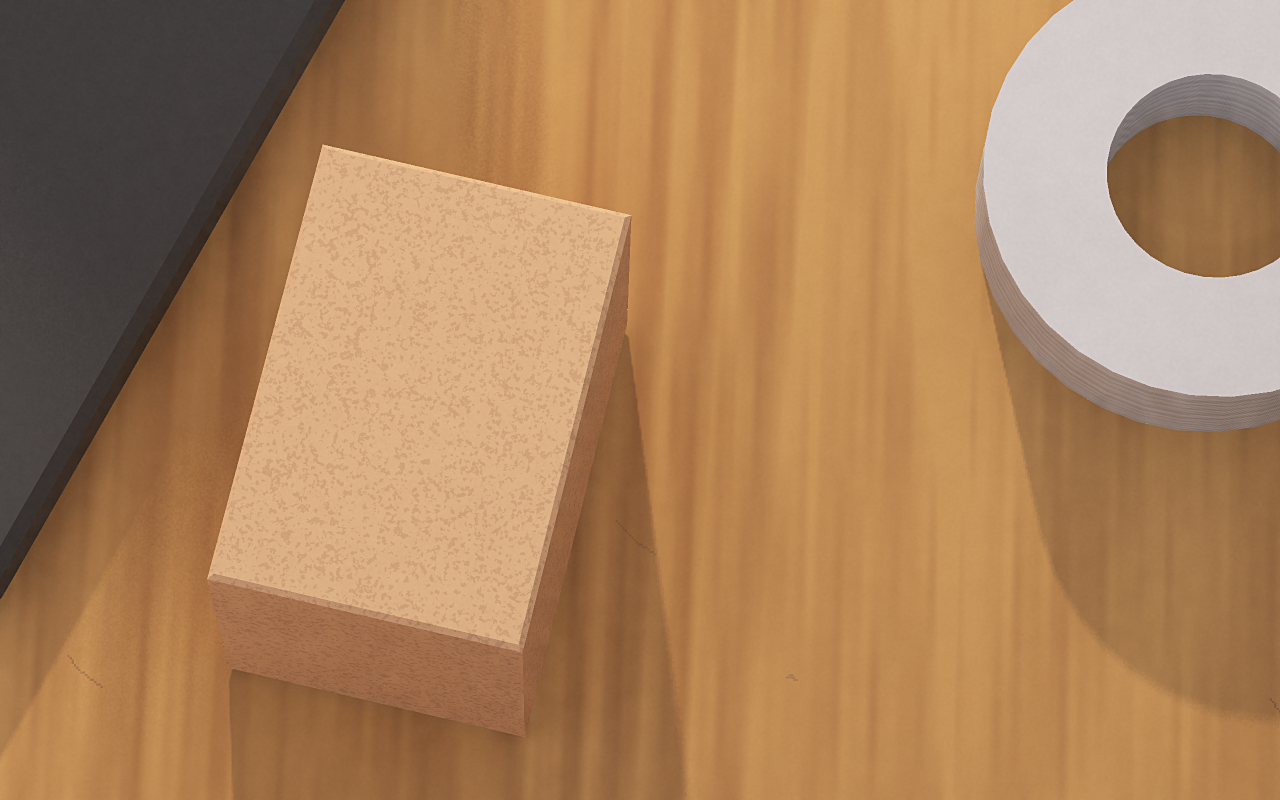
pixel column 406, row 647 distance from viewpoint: 81.0 centimeters
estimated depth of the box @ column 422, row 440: 80.4 centimeters
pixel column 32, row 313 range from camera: 85.3 centimeters
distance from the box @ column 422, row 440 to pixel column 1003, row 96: 11.2 centimeters
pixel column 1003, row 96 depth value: 85.7 centimeters
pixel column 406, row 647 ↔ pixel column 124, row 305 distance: 7.9 centimeters
